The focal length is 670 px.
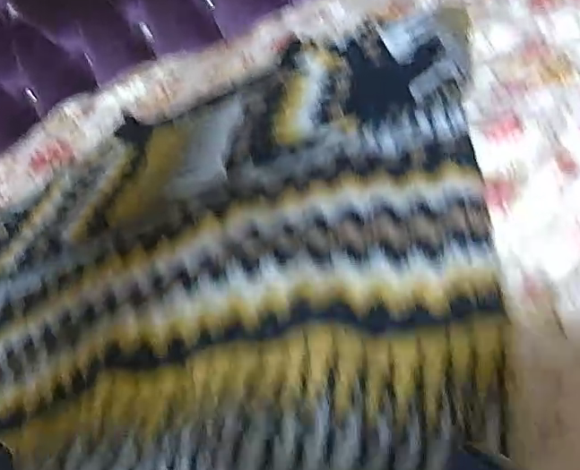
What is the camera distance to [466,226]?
292 mm

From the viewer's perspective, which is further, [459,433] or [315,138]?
[315,138]

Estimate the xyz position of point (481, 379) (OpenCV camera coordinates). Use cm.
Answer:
(6.8, 5.0, 22.6)

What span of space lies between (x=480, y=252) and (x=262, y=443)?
124 millimetres

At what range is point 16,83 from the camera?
0.85 meters

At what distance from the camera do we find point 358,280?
28.7 centimetres

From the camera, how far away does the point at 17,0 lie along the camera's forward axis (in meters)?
0.81

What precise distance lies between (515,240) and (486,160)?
0.186 ft

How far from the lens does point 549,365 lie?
0.793ft

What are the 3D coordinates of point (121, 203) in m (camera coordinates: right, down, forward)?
(-0.116, -0.023, 0.453)

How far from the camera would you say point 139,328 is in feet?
1.05

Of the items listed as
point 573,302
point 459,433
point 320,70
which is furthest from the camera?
point 320,70

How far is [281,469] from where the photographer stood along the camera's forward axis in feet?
0.70

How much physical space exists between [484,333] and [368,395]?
0.165 feet

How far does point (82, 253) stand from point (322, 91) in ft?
0.63

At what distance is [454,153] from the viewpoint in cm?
33.8

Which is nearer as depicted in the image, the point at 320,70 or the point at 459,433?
the point at 459,433

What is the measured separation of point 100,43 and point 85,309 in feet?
1.84

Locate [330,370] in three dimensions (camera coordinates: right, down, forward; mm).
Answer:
(15, 50, 248)

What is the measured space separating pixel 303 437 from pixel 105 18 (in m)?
0.73

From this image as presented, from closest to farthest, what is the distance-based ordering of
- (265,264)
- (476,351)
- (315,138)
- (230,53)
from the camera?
(476,351) < (265,264) < (315,138) < (230,53)

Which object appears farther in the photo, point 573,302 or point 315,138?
point 315,138

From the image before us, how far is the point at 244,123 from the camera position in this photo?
0.45 metres
